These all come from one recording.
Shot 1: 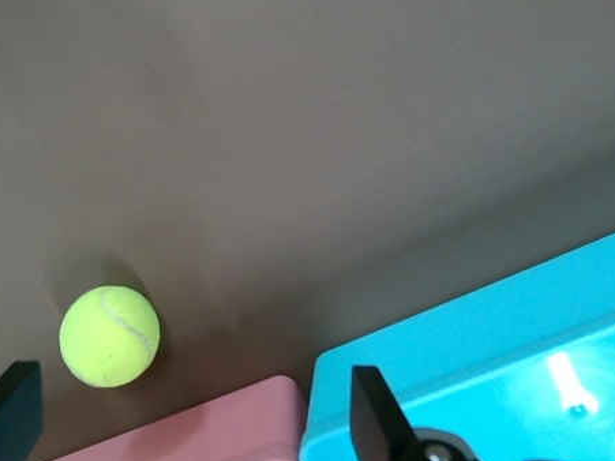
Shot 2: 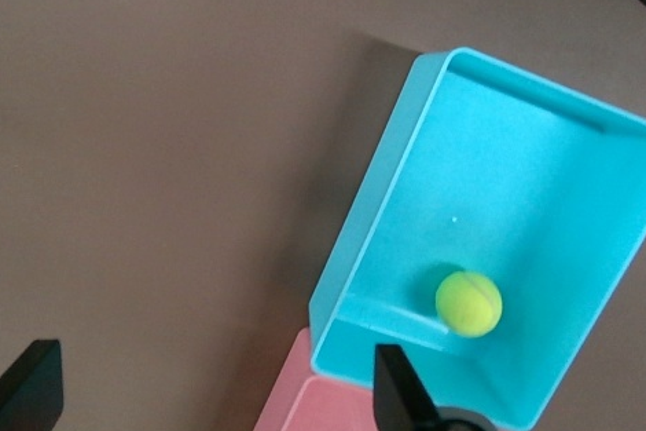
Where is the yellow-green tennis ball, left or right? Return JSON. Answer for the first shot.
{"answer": "left"}

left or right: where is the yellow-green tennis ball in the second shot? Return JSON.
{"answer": "right"}

